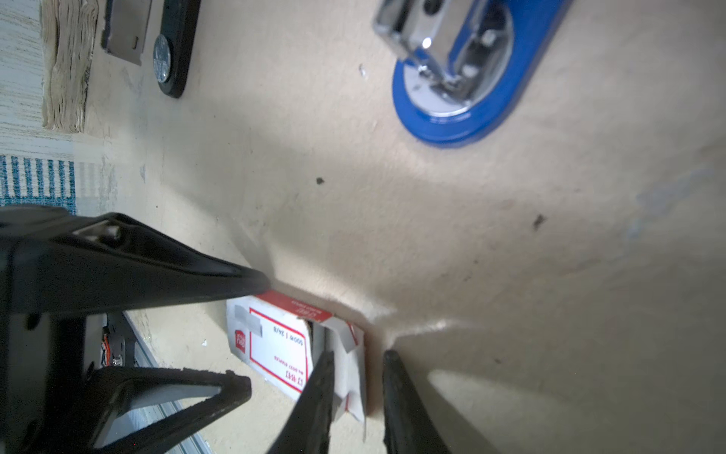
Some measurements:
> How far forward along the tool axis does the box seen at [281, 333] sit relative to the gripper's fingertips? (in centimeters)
roughly 2.0 centimeters
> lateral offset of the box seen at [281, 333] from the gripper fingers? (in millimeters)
34 millimeters left
